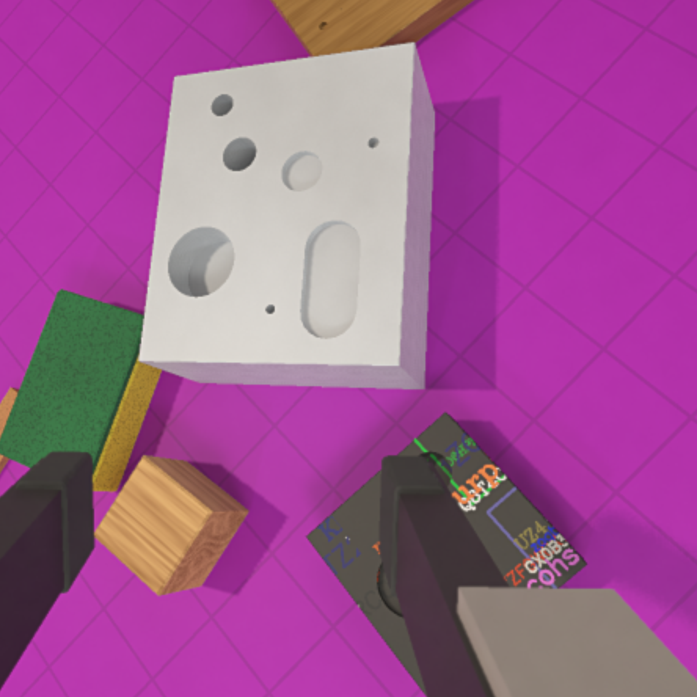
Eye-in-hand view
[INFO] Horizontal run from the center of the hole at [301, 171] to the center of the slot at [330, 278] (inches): 2.2
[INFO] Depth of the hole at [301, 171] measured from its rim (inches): 0.2
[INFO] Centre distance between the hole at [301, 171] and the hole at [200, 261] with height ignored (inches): 2.5
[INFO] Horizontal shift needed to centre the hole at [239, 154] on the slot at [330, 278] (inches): 3.2
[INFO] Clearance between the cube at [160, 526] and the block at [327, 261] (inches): 1.7
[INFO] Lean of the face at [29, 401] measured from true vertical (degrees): 90
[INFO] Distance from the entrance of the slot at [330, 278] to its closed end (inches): 0.2
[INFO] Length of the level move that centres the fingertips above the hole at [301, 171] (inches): 6.0
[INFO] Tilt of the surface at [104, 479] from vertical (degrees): 1
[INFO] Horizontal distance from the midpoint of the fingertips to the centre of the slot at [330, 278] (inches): 3.8
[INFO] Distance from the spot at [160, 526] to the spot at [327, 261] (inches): 5.7
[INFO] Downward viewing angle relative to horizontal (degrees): 71
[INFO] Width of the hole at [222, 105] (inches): 0.5
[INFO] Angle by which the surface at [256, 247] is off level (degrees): 0
